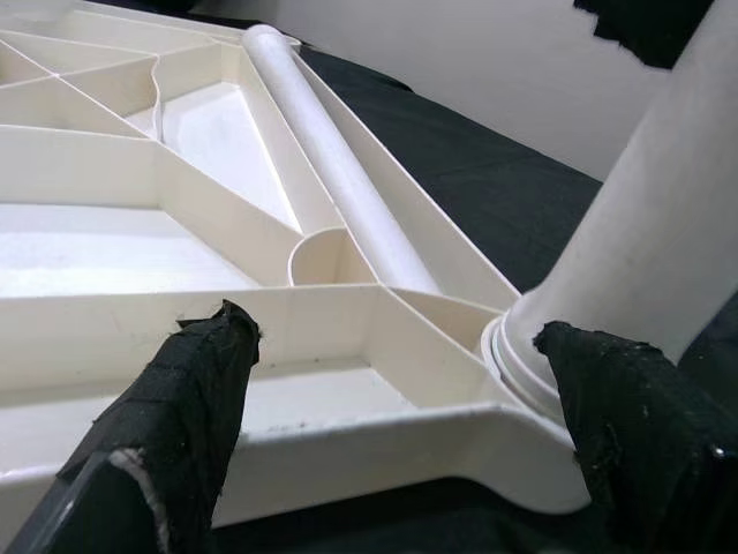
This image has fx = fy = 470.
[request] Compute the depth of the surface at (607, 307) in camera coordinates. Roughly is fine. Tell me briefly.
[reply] The surface at (607, 307) appears at a camera distance of 5 inches.
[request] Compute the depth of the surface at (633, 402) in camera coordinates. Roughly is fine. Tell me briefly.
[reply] The surface at (633, 402) appears at a camera distance of 3 inches.
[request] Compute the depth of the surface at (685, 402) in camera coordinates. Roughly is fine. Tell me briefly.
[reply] The surface at (685, 402) appears at a camera distance of 3 inches.
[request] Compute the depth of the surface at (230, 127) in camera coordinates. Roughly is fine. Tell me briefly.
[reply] The surface at (230, 127) appears at a camera distance of 14 inches.
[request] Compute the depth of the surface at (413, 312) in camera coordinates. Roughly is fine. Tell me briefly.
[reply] The surface at (413, 312) appears at a camera distance of 7 inches.
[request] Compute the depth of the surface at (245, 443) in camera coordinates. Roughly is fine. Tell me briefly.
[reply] The surface at (245, 443) appears at a camera distance of 4 inches.
